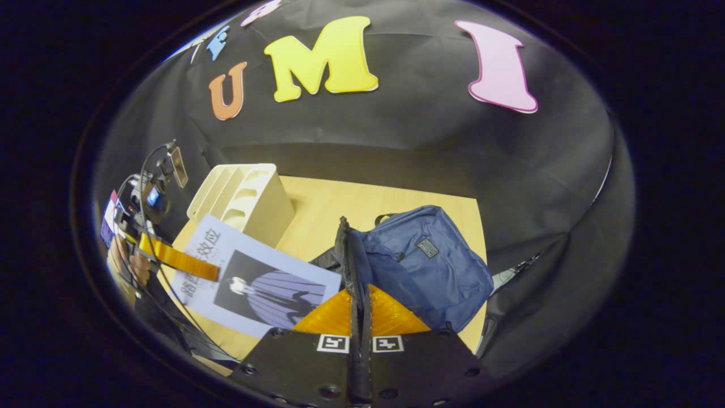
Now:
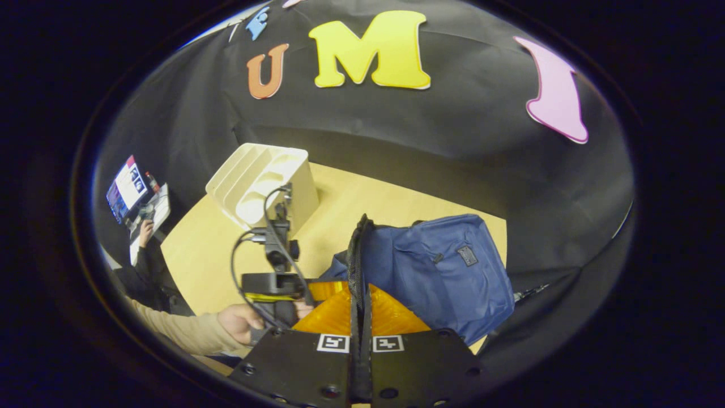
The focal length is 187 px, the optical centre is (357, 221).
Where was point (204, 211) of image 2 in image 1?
[189, 235]
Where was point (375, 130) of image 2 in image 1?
[335, 135]
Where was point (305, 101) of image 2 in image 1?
[267, 117]
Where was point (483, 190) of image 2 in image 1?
[446, 175]
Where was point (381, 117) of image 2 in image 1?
[338, 123]
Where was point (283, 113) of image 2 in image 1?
[248, 131]
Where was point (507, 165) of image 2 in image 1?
[463, 147]
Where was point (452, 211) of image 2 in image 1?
[421, 200]
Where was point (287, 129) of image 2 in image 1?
[254, 146]
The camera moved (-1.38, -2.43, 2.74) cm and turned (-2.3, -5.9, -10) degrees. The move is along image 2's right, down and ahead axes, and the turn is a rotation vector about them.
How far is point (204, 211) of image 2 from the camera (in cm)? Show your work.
Same point in image 1: (189, 235)
Lens distortion: too large to triangulate
Estimated depth ~ 65.4 cm
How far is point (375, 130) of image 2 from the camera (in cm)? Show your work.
Same point in image 1: (335, 135)
Lens distortion: too large to triangulate
Estimated depth ~ 46.2 cm
